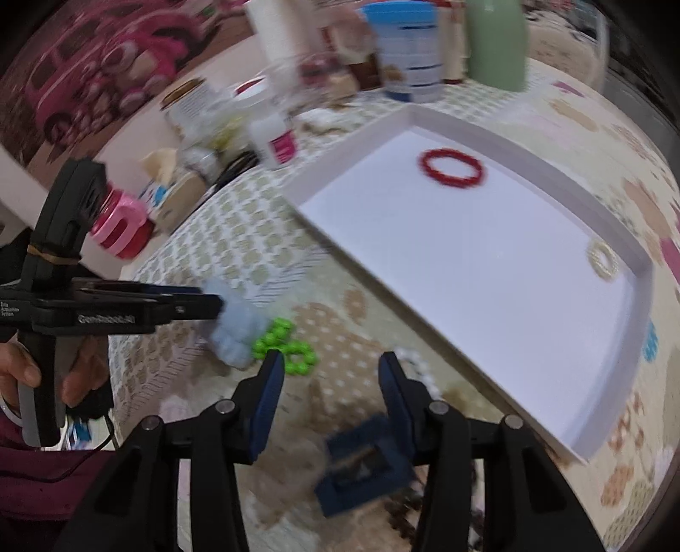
- does the camera sit more than 60 centimetres from the point at (109,242)
= No
- Which of these two is further from the camera: the point at (439,428), the point at (435,137)?
= point at (435,137)
- Tell me how far into the scene the point at (347,241) sits, measured from the camera. Use cm. Digits only.
= 22.0
